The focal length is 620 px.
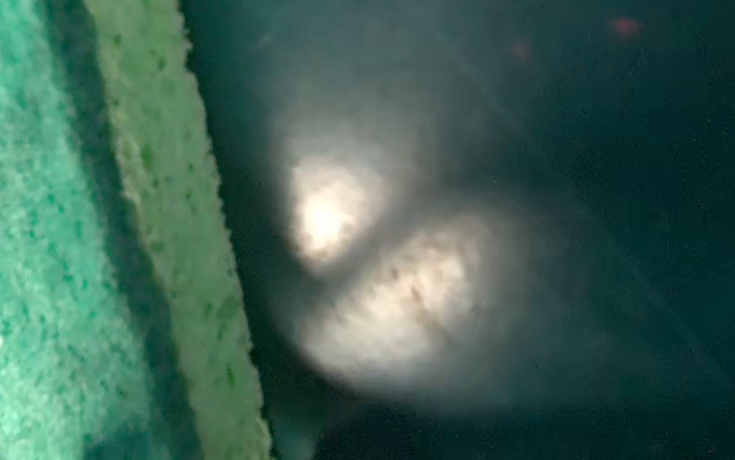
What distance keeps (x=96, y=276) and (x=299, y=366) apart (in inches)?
1.39

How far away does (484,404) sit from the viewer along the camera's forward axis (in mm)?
84

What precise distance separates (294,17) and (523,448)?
0.179ft

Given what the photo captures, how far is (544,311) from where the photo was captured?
0.077 m

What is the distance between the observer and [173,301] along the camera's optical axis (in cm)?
7.4

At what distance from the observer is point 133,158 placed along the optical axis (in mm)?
67

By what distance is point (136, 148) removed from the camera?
0.221 feet

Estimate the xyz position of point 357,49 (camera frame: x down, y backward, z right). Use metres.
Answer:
(-0.019, -0.072, -0.001)

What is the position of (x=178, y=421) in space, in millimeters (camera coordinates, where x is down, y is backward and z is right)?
(22, -77, -24)

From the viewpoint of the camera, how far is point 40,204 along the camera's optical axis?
70mm

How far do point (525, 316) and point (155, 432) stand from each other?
1.78 inches

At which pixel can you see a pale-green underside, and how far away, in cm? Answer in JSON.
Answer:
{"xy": [4, 136], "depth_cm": 6.8}

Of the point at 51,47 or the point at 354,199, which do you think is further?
the point at 354,199

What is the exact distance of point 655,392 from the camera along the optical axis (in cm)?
7.6

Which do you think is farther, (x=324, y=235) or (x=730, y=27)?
(x=324, y=235)

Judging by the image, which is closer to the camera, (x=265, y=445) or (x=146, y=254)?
(x=146, y=254)

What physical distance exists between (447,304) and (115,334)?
0.132ft

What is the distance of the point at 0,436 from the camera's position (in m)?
0.097
